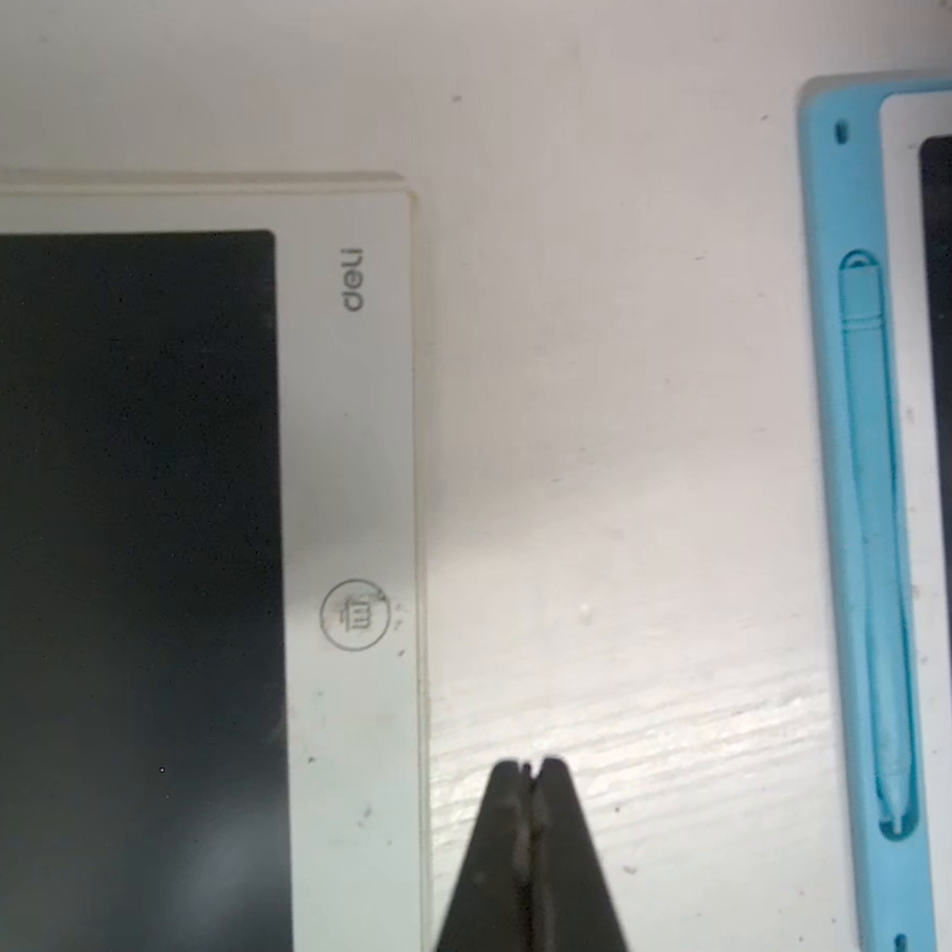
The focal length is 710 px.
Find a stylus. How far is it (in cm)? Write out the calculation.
Pixel: (863, 318)
Edges: (858, 250), (899, 838)
Size in pixels = √((899 − 858)² + (838 − 250)²) = 589 px
Physical size ≈ 12.6 cm
Depth = focal length × physical size / size in pixels = 710 × 12.6 / 589 = 15.2 cm
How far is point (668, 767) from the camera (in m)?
0.153
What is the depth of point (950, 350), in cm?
15.7
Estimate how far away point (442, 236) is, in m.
0.139
